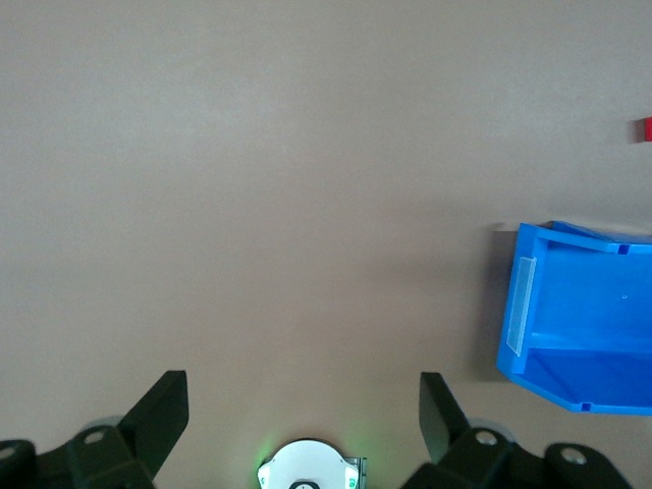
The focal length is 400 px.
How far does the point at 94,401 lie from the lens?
2.359ft

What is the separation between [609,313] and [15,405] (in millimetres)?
1062

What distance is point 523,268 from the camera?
60.7 centimetres

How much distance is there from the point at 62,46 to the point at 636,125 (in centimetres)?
86.5

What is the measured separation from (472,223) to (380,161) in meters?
0.18

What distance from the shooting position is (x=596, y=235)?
1.778ft

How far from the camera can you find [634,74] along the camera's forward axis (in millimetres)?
573

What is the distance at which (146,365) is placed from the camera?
0.70 metres

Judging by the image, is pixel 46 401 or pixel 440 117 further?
pixel 46 401

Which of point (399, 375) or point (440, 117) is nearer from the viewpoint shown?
point (440, 117)

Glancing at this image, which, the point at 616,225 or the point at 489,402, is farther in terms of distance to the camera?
the point at 489,402

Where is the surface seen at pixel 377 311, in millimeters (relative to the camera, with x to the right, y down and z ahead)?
(81, 105, 664)

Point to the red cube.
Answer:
(650, 129)

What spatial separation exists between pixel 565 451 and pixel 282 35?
61.1 centimetres

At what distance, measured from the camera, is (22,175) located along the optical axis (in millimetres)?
629

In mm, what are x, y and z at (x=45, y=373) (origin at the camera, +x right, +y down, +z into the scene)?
(-514, 226, 708)

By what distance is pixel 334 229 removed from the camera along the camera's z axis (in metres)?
0.64

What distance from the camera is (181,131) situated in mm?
606
